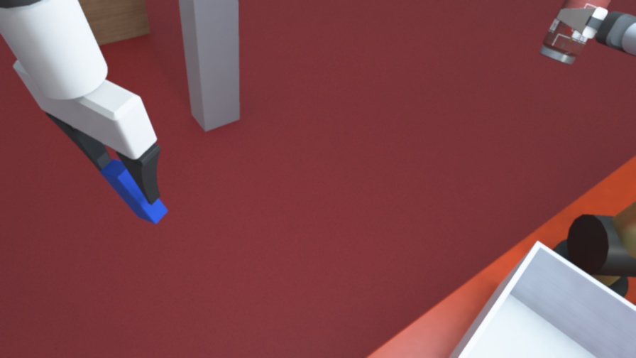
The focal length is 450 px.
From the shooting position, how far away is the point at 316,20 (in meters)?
2.666

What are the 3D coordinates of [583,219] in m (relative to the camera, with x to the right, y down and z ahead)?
(0.383, 0.058, 0.651)

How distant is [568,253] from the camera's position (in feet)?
2.219

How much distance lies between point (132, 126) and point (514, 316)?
0.583m

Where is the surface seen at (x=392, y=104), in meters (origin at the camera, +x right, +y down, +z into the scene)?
(0.367, -0.367, 2.229)

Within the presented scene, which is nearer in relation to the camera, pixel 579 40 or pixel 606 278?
pixel 606 278

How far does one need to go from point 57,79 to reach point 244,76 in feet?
6.526

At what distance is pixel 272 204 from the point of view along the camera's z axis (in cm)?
173.4

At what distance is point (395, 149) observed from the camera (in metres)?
2.020

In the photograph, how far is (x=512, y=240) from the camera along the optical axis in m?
1.761

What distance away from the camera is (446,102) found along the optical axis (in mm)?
2296

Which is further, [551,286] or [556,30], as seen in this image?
[556,30]

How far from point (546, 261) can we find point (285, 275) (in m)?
1.049

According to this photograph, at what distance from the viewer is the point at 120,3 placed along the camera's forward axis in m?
2.172

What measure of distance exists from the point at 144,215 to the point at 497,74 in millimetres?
2449

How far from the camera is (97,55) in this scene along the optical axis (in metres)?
0.320
